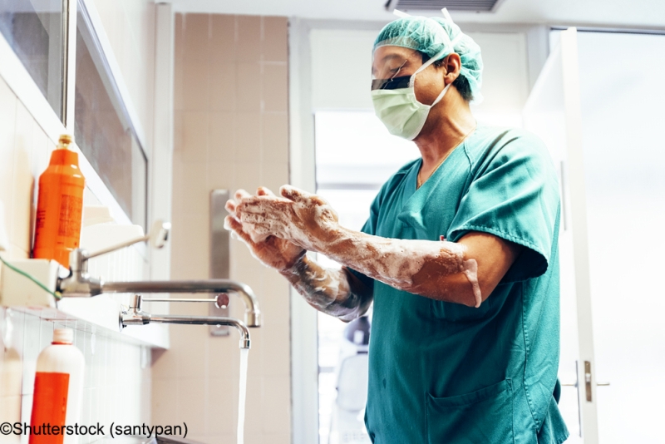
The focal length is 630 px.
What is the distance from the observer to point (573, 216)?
203 centimetres

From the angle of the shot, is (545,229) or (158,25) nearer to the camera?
(545,229)

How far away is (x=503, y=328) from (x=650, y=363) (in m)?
1.41

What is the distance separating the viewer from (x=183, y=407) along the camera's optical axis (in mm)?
2496

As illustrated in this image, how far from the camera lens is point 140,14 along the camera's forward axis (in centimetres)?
229

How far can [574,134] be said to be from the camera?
81.1 inches

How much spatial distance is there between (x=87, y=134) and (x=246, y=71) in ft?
4.53

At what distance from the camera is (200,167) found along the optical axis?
8.76 ft

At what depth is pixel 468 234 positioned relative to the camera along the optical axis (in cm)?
115

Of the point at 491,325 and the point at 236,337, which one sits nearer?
the point at 491,325

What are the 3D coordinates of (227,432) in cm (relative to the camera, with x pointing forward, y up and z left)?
(249, -83, 41)

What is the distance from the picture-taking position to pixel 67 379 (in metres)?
0.86

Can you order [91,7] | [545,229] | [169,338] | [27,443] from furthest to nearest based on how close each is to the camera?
[169,338] → [91,7] → [545,229] → [27,443]

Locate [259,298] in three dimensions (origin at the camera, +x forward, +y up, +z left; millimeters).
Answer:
(2604, -313, 299)

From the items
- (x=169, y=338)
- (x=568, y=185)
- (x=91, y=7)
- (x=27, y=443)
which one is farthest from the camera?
(x=169, y=338)

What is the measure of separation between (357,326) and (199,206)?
4.31ft

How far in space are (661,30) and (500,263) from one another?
244cm

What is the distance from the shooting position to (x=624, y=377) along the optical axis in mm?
2275

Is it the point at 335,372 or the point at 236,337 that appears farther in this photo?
the point at 335,372

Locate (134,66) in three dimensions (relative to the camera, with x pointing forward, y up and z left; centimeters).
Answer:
(218, 53, 68)

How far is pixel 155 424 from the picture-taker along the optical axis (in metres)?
2.48

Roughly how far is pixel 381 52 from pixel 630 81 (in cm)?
159

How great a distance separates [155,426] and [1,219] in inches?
57.5
